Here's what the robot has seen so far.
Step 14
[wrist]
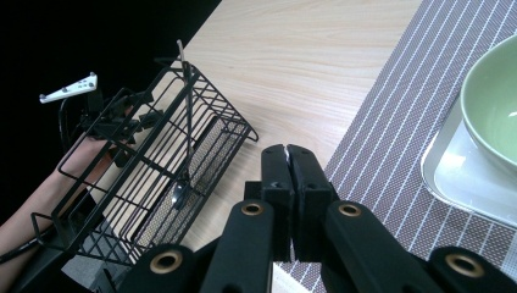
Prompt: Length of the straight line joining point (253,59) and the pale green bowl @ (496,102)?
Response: 351 millimeters.

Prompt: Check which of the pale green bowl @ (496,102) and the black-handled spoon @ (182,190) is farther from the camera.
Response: The black-handled spoon.

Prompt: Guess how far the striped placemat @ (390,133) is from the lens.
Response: 265 millimeters.

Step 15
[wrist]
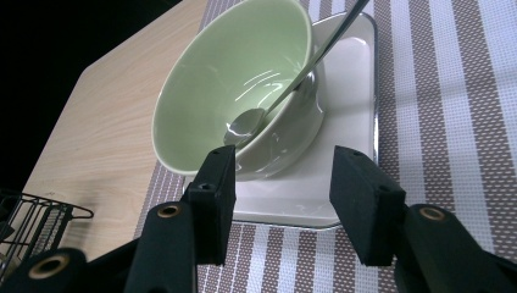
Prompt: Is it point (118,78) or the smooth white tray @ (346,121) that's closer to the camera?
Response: The smooth white tray @ (346,121).

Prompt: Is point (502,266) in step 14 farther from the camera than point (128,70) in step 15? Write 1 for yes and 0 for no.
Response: 0

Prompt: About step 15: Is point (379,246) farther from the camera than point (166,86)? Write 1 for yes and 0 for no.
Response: 0

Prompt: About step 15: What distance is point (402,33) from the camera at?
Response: 176 millimeters.

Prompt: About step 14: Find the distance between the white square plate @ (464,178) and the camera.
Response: 211 millimeters.

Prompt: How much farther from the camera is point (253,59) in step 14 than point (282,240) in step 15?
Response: 299 millimeters.

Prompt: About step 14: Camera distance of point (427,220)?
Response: 212 millimeters.

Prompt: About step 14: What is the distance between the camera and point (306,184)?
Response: 77 millimeters.

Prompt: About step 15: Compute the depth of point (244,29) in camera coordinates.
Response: 187 millimeters.

